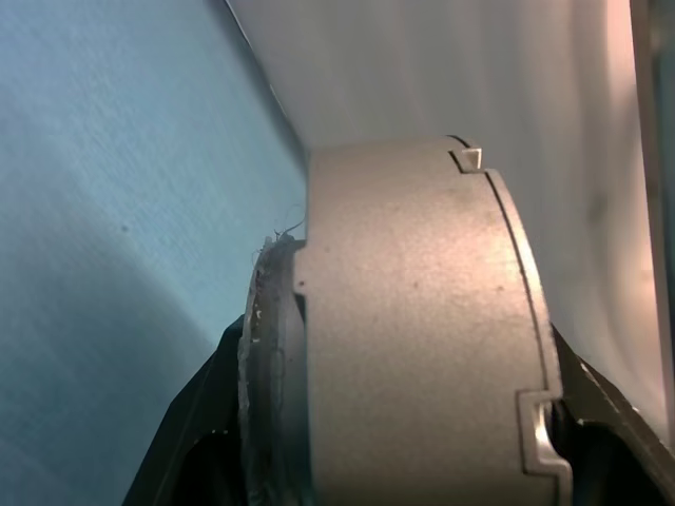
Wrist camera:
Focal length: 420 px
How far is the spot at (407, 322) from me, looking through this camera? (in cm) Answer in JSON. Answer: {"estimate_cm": 6.0}
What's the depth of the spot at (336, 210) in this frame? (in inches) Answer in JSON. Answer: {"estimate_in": 2.8}
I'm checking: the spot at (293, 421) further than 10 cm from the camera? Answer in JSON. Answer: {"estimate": false}
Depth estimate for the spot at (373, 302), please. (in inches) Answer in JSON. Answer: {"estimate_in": 2.4}
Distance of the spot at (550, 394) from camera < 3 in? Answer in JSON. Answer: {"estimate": true}
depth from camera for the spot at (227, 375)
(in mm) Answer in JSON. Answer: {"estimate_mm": 74}
